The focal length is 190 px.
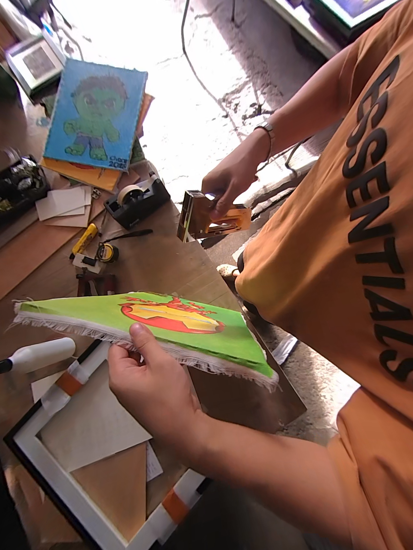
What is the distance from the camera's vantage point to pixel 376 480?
0.19 m

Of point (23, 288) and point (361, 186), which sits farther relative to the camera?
point (23, 288)

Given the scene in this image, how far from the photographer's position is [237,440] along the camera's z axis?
0.19m

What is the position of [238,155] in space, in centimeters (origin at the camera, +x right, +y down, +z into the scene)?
(4.8, -18.0, 28.5)

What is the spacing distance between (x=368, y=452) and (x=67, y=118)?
1.15 m

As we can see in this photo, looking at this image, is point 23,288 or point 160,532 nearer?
point 160,532

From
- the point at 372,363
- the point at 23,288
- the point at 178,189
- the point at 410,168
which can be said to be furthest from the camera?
the point at 178,189

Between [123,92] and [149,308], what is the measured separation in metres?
0.84

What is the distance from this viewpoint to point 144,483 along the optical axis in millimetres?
578

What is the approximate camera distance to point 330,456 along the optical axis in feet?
0.74

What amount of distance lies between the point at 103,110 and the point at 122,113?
0.224 ft

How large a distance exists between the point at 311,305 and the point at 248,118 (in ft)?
6.20

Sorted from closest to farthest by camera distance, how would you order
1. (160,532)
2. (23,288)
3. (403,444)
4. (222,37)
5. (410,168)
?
(410,168) → (403,444) → (160,532) → (23,288) → (222,37)

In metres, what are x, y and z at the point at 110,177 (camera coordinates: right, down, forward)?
(-0.351, -0.354, 0.690)

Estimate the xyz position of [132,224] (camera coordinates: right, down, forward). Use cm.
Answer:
(-26.3, -18.1, 67.2)

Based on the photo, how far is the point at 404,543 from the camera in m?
0.17

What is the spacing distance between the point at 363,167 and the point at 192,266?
0.52 m

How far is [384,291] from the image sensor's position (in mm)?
198

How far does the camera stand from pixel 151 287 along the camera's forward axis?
65.5 centimetres

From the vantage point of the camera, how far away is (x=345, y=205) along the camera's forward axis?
0.22m

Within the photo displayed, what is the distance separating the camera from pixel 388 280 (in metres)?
0.19

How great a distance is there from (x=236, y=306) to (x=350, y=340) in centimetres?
37.9

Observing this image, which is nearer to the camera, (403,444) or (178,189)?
(403,444)
